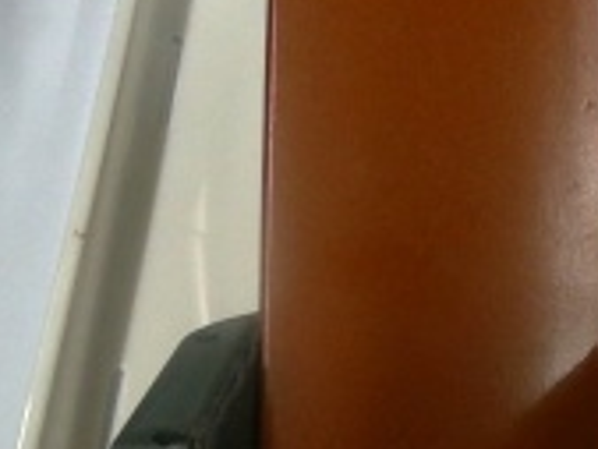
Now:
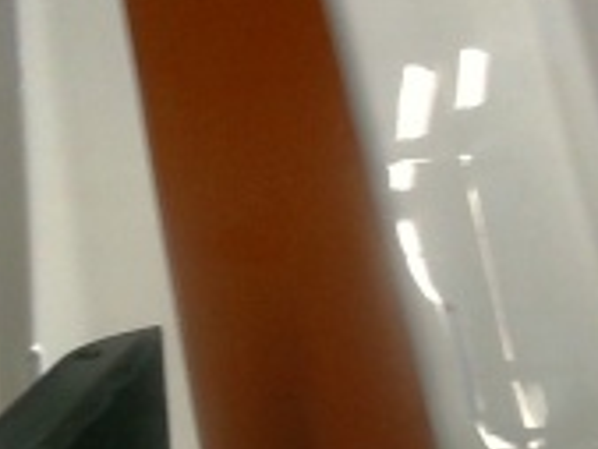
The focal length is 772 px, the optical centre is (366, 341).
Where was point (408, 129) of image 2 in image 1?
hidden
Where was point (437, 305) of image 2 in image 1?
hidden
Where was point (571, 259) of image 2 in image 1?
out of view
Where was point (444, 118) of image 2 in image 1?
hidden
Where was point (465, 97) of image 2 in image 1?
hidden
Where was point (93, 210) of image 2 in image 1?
[204, 252]
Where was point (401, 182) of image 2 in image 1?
hidden
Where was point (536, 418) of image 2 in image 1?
out of view
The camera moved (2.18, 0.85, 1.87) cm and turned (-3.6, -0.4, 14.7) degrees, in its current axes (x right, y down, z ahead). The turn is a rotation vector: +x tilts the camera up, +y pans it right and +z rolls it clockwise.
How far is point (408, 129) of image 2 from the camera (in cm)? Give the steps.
Match in image 1: hidden, so can't triangulate
Depth ≈ 24.4 cm
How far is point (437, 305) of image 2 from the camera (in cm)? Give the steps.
Match in image 1: hidden, so can't triangulate
Depth ≈ 23.1 cm
